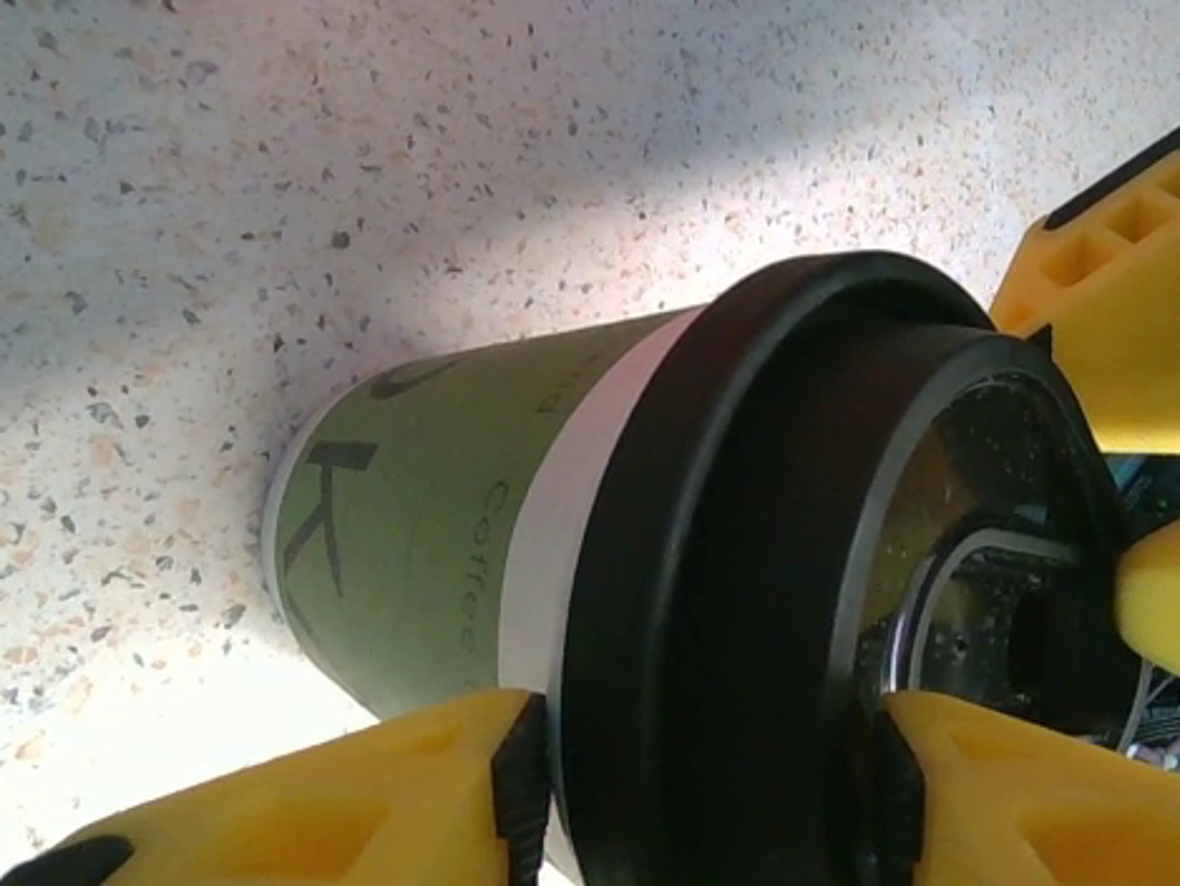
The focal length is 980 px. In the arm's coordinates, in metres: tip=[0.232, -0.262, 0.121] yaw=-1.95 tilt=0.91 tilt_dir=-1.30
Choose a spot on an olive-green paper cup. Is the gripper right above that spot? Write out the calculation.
Olive-green paper cup: at (426, 522)
Spot straight below the gripper: (702, 741)
Gap right in the picture ≈ -0.004 m
Gap up in the picture ≈ 0.017 m
Picture right, in the arm's axes = (cos(yaw), sin(yaw)) = (cos(-1.95), sin(-1.95)) = (-0.370, -0.929)
Picture up, in the arm's axes = (-sin(yaw), cos(yaw)) = (0.929, -0.370)
Move = gap right × picture right + gap up × picture up = -0.004 × (-0.370, -0.929) + 0.017 × (0.929, -0.370) = (0.017, -0.003) m
Goal = tip + move = (0.232, -0.262) + (0.017, -0.003) = (0.249, -0.265) m
Distance to move = √(0.017² + (-0.003)²) = 0.017 m
Lined up (within 0.02 m)? 0.017 < 0.02, so yes
